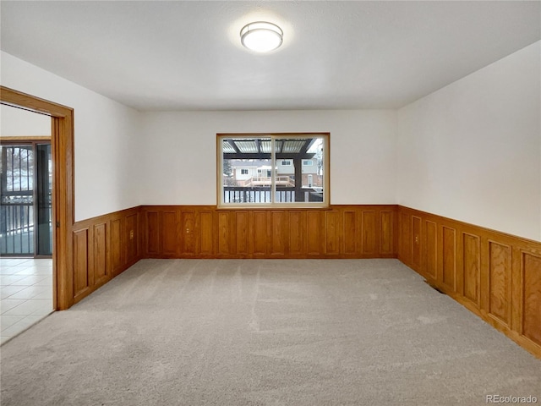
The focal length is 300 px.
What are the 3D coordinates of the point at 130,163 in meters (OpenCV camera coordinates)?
(-2.18, -0.61, 4.61)

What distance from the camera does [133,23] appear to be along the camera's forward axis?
2.01 meters

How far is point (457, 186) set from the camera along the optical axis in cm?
328

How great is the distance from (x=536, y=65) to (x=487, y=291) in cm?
198

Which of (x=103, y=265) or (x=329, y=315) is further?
(x=103, y=265)

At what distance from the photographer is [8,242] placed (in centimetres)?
517

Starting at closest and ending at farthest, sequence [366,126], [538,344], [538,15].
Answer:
[538,15], [538,344], [366,126]

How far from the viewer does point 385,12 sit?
6.19 ft

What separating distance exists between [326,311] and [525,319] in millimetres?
1622

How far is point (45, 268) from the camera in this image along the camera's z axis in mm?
4629

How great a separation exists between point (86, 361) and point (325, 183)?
12.7ft

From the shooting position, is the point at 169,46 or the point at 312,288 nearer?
the point at 169,46

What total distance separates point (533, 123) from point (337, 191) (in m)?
2.78

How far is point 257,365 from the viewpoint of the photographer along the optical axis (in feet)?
7.06

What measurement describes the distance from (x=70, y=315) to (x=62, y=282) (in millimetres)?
378

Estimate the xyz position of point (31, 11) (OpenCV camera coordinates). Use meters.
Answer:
(-1.50, -1.20, 1.86)

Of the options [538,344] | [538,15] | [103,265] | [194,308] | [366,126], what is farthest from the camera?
[366,126]

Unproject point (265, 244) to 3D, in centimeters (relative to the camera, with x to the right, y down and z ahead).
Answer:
(-8, 70, 492)

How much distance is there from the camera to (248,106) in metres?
4.55

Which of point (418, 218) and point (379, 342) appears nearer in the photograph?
point (379, 342)

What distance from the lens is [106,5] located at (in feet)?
5.90

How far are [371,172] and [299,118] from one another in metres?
1.48

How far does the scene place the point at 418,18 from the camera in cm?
196
